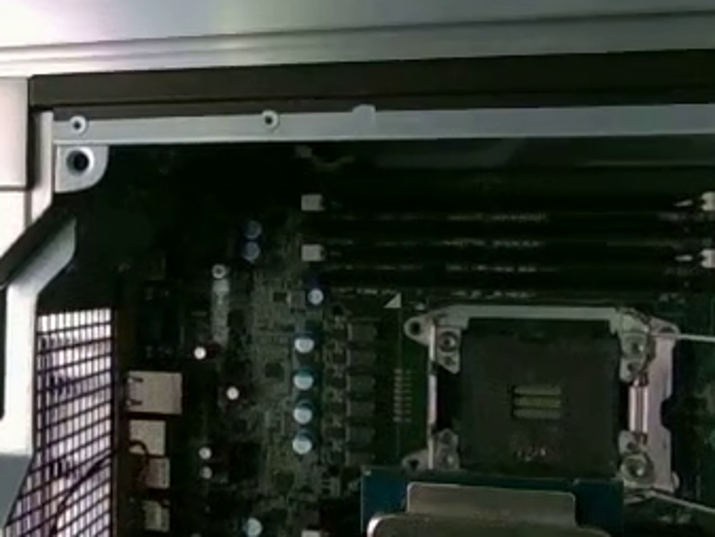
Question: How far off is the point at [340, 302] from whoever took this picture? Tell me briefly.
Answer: Maybe 34cm.

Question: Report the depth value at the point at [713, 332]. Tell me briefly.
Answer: 33cm, roughly.

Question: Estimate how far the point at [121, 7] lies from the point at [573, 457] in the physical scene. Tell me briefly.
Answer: I get 27cm.

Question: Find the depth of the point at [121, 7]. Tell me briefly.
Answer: Somewhere near 37cm.

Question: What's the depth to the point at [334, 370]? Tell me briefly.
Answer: I'd say 35cm.

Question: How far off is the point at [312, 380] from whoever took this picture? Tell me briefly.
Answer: About 34cm.

